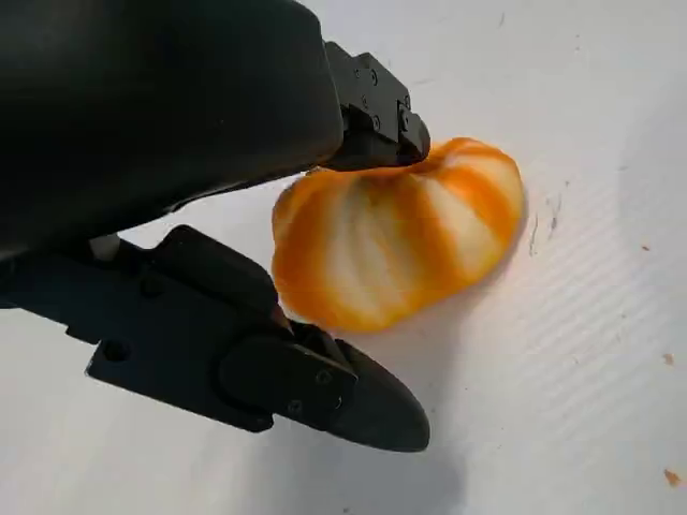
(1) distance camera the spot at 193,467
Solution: 183 millimetres
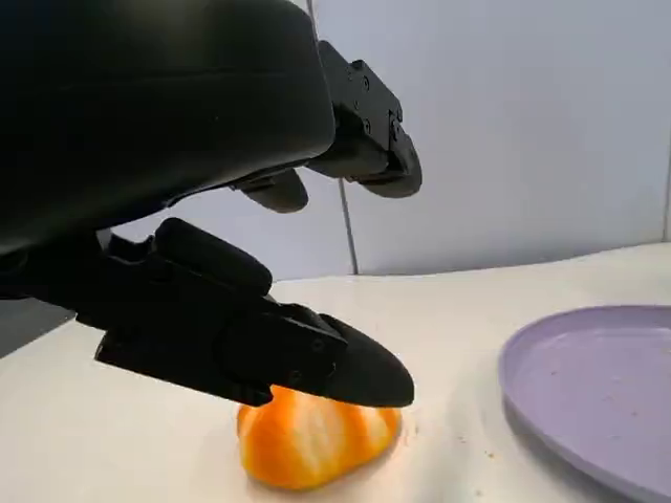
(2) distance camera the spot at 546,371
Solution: 292 millimetres
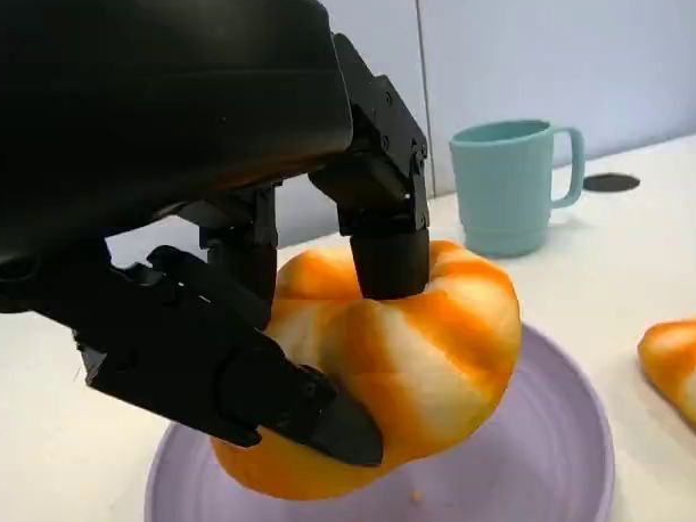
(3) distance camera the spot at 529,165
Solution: 312 millimetres
